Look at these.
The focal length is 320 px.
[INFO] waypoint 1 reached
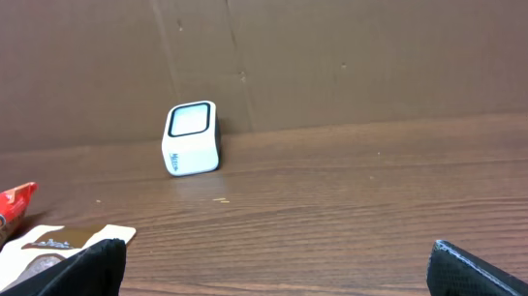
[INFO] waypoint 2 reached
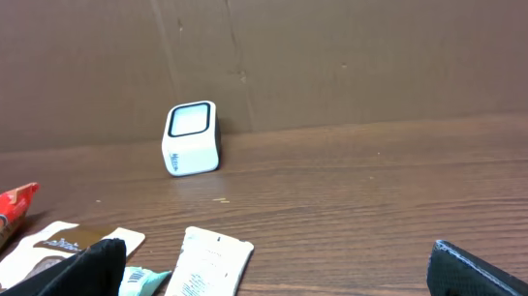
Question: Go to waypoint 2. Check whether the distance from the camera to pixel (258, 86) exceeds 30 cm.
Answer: Yep

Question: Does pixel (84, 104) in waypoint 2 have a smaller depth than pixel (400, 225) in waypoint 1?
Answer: Nope

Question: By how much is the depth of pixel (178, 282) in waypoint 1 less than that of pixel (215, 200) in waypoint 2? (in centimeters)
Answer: 12.4

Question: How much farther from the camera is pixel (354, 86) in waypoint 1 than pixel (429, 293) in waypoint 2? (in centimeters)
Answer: 30.9

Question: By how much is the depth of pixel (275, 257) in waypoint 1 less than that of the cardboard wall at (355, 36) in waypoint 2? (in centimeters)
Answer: 20.2

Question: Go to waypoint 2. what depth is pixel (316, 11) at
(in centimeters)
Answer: 53.4

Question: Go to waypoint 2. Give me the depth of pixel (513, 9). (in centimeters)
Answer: 47.7

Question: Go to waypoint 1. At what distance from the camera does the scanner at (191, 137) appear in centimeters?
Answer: 52.0

